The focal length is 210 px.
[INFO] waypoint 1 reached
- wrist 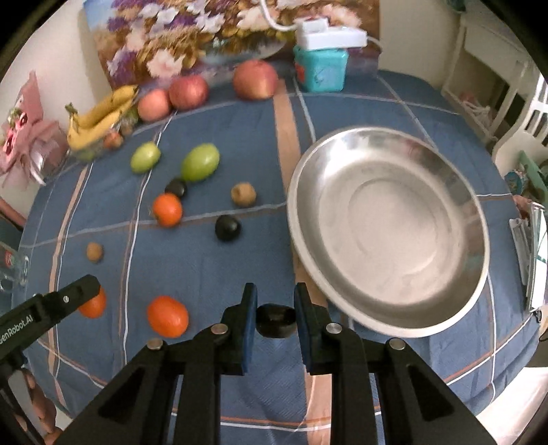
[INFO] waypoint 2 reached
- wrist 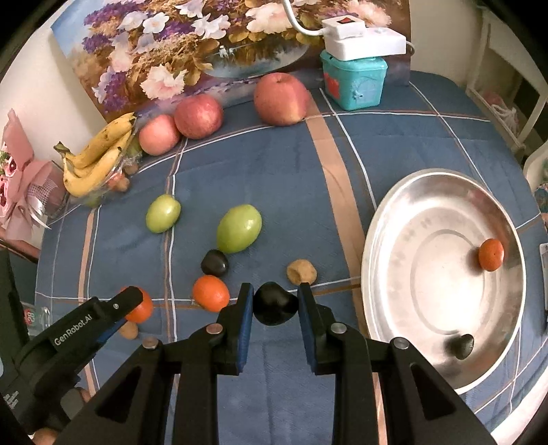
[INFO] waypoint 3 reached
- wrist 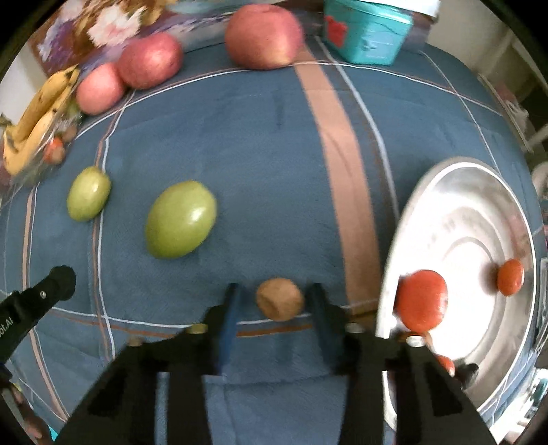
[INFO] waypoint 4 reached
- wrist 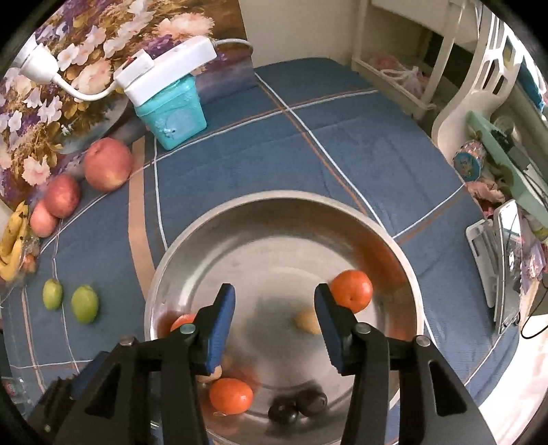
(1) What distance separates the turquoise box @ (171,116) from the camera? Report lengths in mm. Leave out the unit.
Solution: 211
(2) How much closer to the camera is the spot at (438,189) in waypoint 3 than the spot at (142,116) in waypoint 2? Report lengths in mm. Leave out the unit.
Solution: 183
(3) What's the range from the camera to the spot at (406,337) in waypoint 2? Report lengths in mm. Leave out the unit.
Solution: 154
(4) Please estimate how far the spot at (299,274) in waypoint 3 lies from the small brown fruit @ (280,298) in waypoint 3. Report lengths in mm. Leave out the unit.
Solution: 25
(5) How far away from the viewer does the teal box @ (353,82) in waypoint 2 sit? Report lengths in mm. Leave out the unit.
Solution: 212
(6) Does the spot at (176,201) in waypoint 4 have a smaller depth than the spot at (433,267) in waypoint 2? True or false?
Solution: False.
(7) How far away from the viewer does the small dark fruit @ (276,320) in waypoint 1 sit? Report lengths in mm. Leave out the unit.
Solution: 111
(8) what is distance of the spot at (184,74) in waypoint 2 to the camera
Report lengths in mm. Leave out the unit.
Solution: 247
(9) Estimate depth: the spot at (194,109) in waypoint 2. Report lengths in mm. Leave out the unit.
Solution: 251
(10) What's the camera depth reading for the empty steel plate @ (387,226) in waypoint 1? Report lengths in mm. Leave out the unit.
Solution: 197
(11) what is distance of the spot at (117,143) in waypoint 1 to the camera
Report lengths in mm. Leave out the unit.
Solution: 304
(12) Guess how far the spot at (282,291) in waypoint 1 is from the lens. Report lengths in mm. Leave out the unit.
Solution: 184
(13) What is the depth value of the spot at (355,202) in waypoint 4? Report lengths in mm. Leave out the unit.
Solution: 205
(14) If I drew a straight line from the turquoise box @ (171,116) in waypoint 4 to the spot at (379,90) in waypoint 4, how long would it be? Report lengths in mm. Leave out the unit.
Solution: 347
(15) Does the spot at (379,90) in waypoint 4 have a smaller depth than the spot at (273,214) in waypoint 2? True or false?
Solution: False.
